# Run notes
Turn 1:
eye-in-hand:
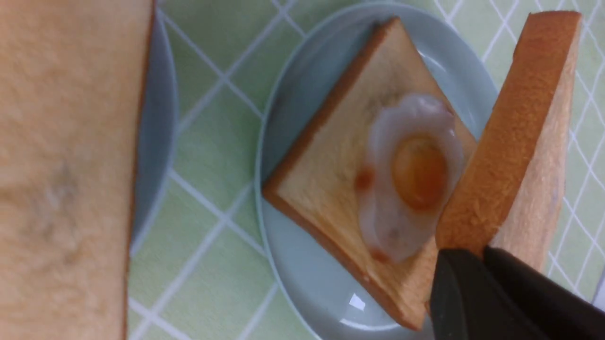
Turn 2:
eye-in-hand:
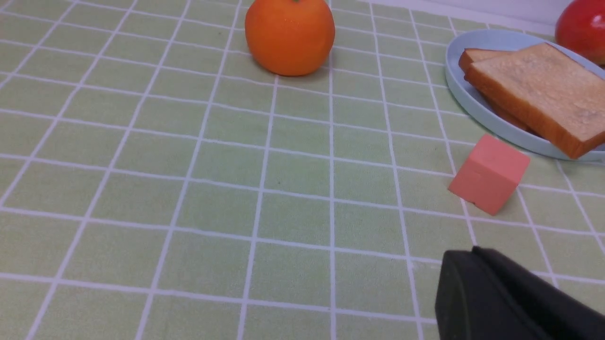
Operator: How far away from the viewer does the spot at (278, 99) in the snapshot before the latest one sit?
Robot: 7.5in
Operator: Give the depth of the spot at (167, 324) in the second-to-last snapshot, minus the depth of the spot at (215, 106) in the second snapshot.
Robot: -6.0in
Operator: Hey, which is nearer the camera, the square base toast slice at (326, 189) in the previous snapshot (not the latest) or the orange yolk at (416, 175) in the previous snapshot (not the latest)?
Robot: the square base toast slice
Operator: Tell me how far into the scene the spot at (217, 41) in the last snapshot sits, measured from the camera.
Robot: 15.3in
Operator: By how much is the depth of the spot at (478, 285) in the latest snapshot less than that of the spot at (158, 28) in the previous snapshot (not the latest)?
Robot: 2.4in
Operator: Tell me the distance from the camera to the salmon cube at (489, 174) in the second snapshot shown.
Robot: 11.2in
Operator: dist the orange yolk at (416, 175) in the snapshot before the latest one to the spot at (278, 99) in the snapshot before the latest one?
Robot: 3.2in
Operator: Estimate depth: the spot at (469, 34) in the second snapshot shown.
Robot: 17.3in
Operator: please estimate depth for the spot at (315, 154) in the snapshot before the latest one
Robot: 7.4in
